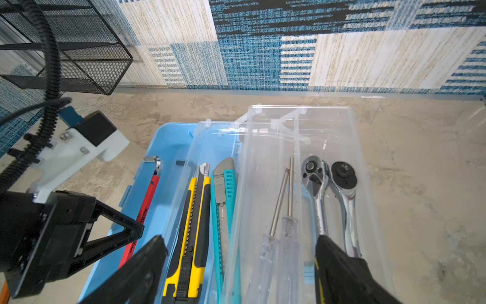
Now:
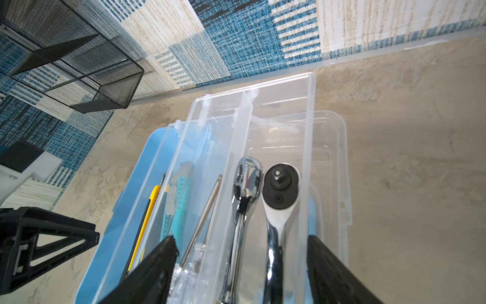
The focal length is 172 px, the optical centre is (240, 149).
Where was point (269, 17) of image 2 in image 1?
[278, 48]
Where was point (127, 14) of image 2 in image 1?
[133, 0]
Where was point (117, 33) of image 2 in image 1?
[109, 11]
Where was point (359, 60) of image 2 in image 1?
[337, 98]
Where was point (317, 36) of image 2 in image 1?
[309, 73]
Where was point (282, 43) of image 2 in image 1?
[282, 71]
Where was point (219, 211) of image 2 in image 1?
[293, 192]
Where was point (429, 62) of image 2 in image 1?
[378, 108]
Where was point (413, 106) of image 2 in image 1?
[372, 134]
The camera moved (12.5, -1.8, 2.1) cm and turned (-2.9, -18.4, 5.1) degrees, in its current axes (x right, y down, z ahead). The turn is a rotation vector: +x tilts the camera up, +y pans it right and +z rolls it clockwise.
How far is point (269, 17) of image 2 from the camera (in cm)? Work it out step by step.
In image 1: (278, 48)
Lens distortion: small, but non-square pixels can throw off triangulation
Estimated depth ≈ 29.9 cm
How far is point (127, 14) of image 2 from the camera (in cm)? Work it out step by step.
In image 1: (133, 0)
Lens distortion: small, but non-square pixels can throw off triangulation
Estimated depth ≈ 38.6 cm
